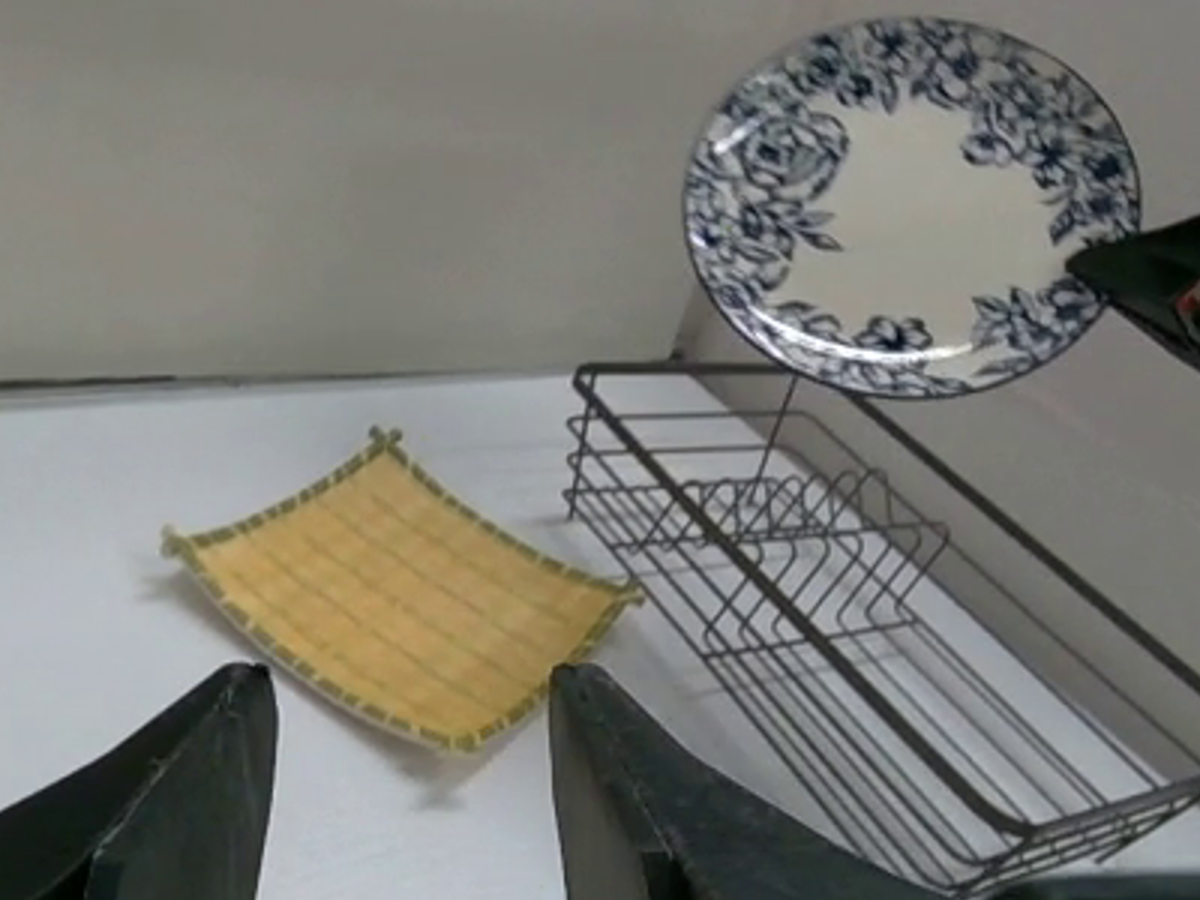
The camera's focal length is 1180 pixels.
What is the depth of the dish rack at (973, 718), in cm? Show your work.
True size ≈ 44.3 cm
Opposite edges: (576, 389), (1125, 845)
Size in the image = √((1125 − 576)² + (845 − 389)²) = 714 px
Depth = focal length × true size ÷ size in the image = 1180 × 44.3 ÷ 714 = 73.2 cm
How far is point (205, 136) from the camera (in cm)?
75.9
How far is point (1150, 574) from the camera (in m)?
0.836
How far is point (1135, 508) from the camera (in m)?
0.840
